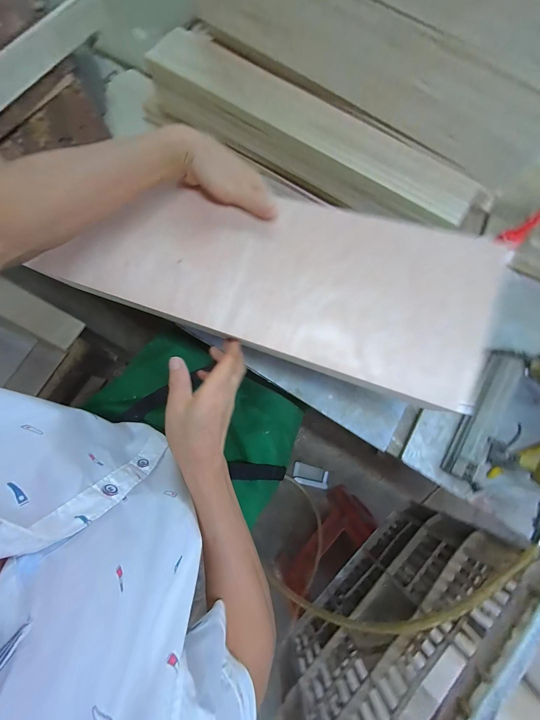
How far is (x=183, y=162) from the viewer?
10.95 inches

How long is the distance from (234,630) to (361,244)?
15.81 inches

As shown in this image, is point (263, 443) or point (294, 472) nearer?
point (263, 443)

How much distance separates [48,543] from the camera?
0.163 meters

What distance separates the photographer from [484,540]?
1.234 feet

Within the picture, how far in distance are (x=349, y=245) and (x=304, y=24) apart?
370 millimetres

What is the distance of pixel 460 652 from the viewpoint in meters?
0.294

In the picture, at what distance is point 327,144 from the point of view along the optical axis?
403 millimetres

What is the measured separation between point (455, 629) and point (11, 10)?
931mm

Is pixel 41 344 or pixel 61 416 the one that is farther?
pixel 41 344

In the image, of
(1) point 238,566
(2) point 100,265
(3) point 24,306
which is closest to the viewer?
(1) point 238,566

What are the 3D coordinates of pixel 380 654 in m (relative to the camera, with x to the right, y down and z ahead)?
(0.148, 0.393, 0.351)

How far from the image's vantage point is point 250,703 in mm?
229

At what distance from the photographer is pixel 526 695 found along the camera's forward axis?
0.337 meters

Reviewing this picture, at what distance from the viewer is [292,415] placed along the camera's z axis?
496 mm

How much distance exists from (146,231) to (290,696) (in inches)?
27.11

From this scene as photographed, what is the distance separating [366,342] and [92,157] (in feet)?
1.036

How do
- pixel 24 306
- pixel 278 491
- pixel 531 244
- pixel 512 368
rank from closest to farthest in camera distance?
pixel 512 368, pixel 531 244, pixel 24 306, pixel 278 491

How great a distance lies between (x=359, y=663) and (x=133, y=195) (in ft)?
2.177

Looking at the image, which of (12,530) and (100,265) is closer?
(12,530)

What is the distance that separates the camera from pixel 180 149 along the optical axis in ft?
0.880

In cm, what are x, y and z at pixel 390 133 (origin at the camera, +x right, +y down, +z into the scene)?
(17.9, -33.4, 38.9)

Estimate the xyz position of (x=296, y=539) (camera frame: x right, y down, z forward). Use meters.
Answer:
(0.092, 0.624, 0.915)
